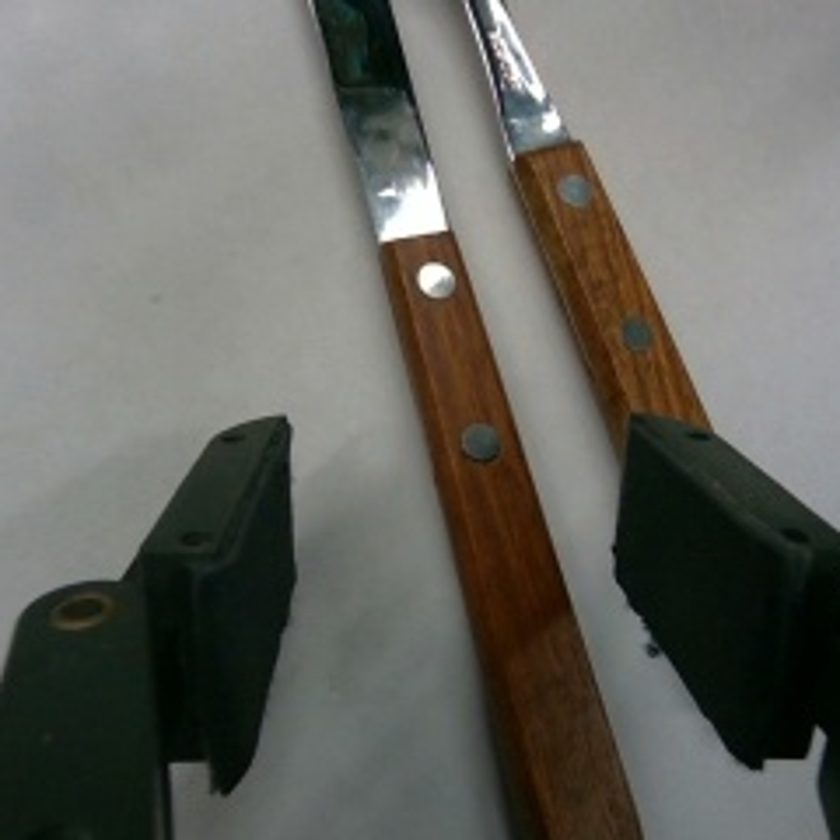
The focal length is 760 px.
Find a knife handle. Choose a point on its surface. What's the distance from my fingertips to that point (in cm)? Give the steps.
Where the fingertips would meet: at (459, 471), depth ≈ 11.4 cm
Knife handle: at (551, 729), depth ≈ 10.9 cm
Forward = object depth − fingertip depth = 10.9 − 11.4 = -0.5 cm
Right of the fingertips ≈ 1.3 cm
Down from the fingertips ≈ 3.7 cm
Straight-line distance = √(forward² + right² + down²) = √((-0.5)² + 1.3² + 3.7²) = 4.0 cm
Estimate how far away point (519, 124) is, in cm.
14.1
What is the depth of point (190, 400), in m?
0.12
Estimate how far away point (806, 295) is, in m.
0.14
